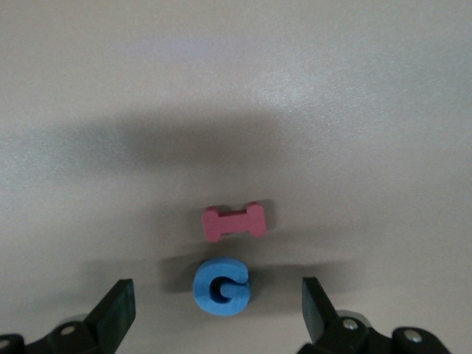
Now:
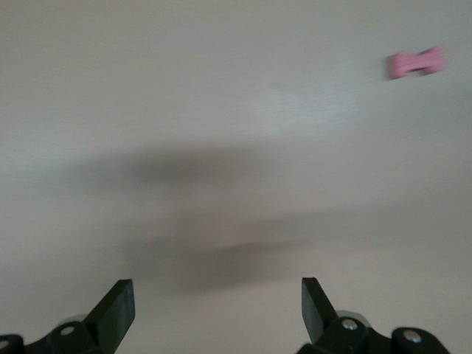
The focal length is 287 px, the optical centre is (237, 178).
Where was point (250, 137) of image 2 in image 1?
[16, 307]
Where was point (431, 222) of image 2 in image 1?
out of view
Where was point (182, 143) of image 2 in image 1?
out of view
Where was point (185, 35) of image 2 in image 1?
out of view
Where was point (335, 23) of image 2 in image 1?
[109, 171]
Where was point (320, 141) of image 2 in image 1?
hidden
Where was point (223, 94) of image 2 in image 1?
out of view
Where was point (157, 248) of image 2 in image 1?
out of view
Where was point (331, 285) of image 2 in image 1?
out of view
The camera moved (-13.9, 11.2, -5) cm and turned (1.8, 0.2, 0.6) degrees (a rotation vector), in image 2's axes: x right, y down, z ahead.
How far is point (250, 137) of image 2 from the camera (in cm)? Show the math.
In image 1: (16, 307)
Lens distortion: small
Corrected for the turn = (16, 307) rotated by (-1.8, -0.2, -0.6) degrees = (13, 321)
Shift in x = 13 − 250 = -237 px
Pixels from centre = 13 − 237 = -224 px
Depth = (focal length × move right − pixels from centre × move ahead) ÷ shift = (287 × (-13.9) − (-224) × (-5)) ÷ (-237) = (-3989.3 − 1120) ÷ (-237) = -5109.3 ÷ (-237) = 21.6 cm
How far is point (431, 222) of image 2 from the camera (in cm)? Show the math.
In image 1: out of view, so can't triangulate
Estimated depth ≈ 22.0 cm
